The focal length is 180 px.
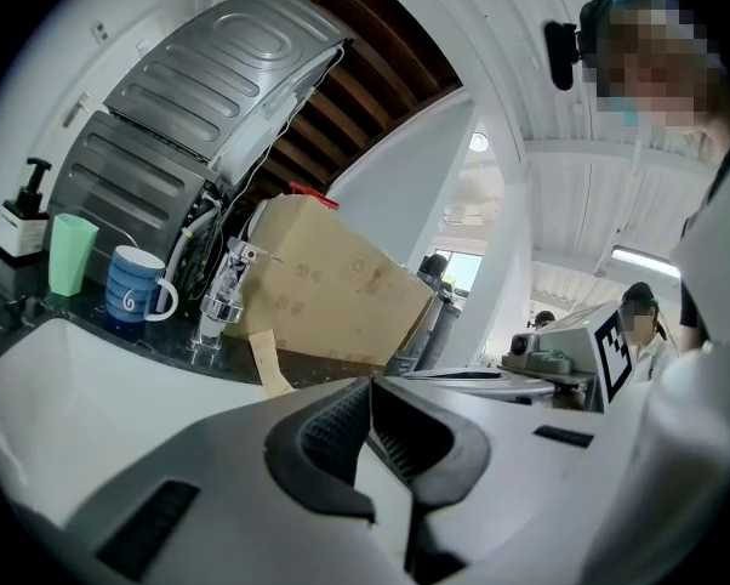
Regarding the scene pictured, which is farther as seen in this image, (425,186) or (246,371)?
(425,186)

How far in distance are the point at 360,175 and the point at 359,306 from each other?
1.658 meters

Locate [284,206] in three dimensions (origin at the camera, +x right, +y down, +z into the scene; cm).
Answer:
(-17.1, -18.0, 34.9)

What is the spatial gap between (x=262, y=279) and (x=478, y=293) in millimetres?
1477

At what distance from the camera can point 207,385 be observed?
0.181 m

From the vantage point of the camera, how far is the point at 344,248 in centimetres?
37.3

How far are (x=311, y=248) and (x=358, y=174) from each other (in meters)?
1.752

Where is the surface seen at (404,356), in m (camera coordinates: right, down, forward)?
(0.258, 0.421, 1.156)

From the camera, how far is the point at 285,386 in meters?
0.248

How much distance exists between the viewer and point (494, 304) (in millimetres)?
1203

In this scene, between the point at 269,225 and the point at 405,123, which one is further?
the point at 405,123

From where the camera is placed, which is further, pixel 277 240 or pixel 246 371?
pixel 277 240

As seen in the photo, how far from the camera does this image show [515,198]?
1269mm

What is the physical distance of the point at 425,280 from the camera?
1128 millimetres

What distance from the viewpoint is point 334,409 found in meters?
0.072

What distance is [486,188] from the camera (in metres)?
2.958

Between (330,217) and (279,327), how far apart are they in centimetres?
24.2

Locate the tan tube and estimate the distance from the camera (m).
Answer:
(266, 361), 0.271 m
